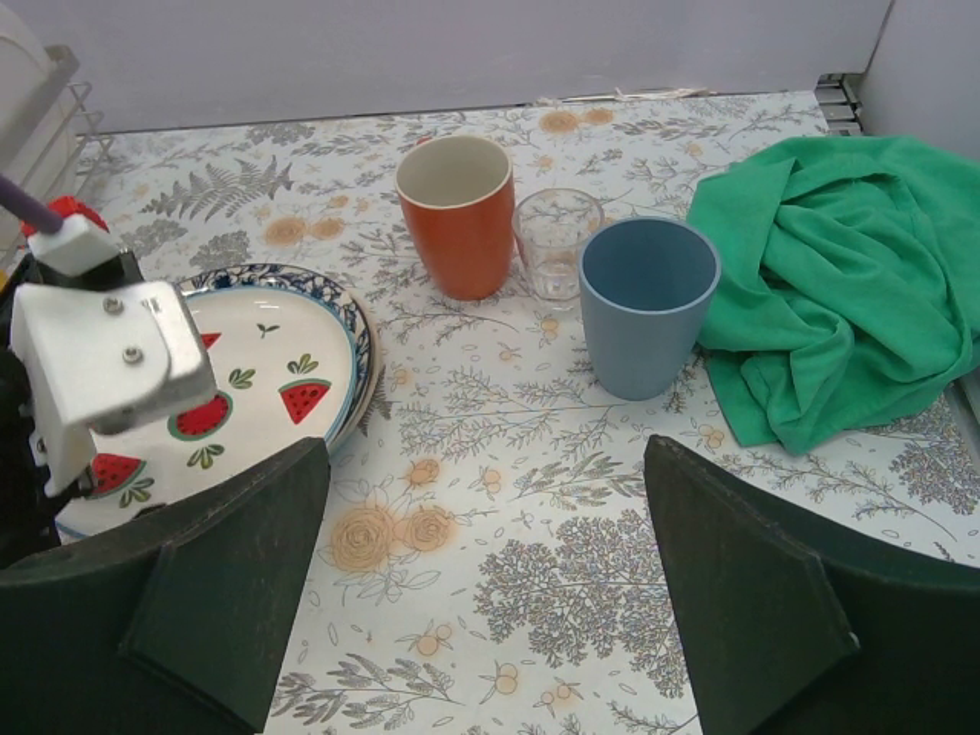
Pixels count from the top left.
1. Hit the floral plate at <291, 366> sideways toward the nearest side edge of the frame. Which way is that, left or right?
left
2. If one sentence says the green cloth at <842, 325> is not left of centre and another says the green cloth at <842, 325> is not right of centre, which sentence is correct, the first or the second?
the first
